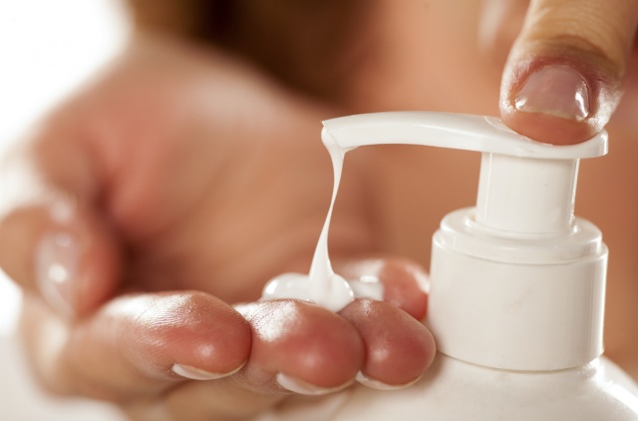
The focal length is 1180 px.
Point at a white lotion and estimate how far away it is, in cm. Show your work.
Position in the image: (322, 267)
Edges: (318, 303), (340, 148)
Size in pixels = sqrt((340 - 318)**2 + (303 - 148)**2) = 157 px
Physical size ~ 2.8 cm
Depth = focal length * physical size / size in pixels = 1180 * 2.8 / 157 = 21.0 cm
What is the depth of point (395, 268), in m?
0.233
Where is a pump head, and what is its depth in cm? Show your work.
Position in the image: (505, 243)
Edges: (432, 114), (573, 365)
Size in pixels = sqrt((573 - 432)**2 + (365 - 114)**2) = 288 px
Physical size ~ 4.8 cm
Depth = focal length * physical size / size in pixels = 1180 * 4.8 / 288 = 19.7 cm
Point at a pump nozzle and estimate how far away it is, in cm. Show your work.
Position in the image: (503, 168)
Edges: (328, 120), (573, 194)
Size in pixels = sqrt((573 - 328)**2 + (194 - 120)**2) = 256 px
Physical size ~ 4.2 cm
Depth = focal length * physical size / size in pixels = 1180 * 4.2 / 256 = 19.4 cm
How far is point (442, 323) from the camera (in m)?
0.203
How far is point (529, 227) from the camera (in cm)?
19.4
